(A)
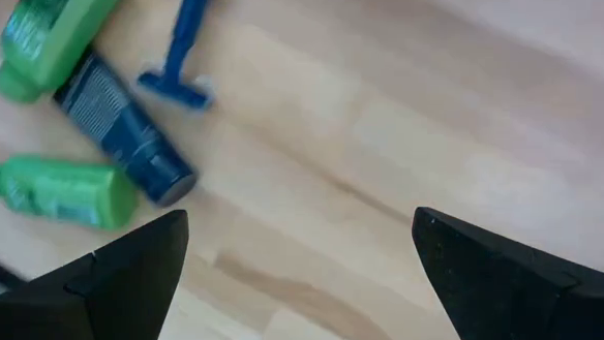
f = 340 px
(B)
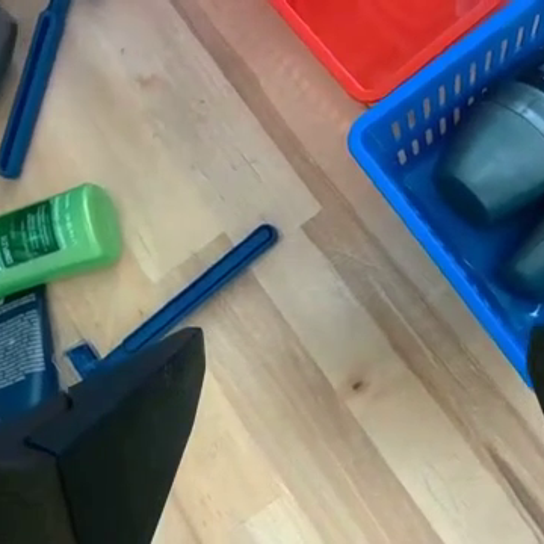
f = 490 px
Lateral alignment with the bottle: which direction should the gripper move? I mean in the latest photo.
left

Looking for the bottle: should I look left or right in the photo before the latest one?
left

